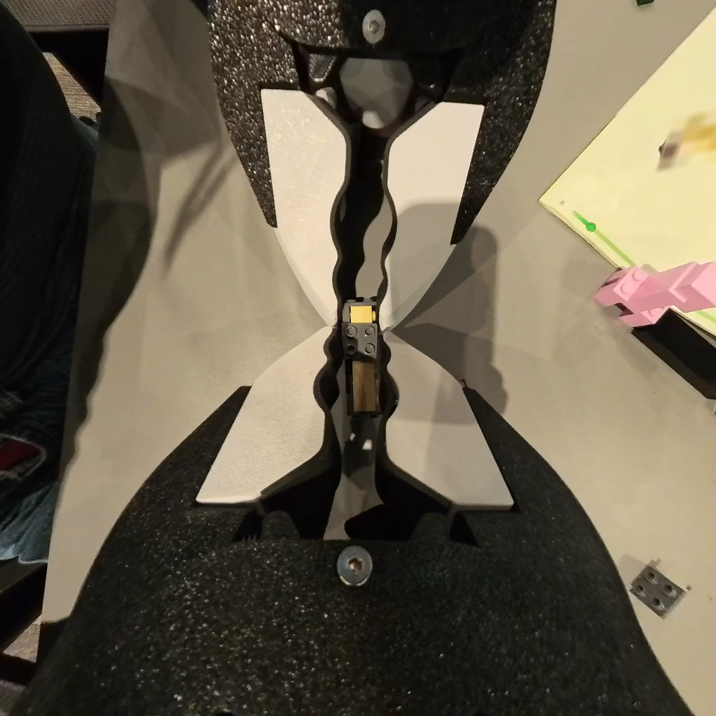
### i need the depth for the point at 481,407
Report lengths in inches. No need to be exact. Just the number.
3

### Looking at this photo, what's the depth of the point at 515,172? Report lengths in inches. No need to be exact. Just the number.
6

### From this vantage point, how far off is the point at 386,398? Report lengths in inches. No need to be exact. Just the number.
4

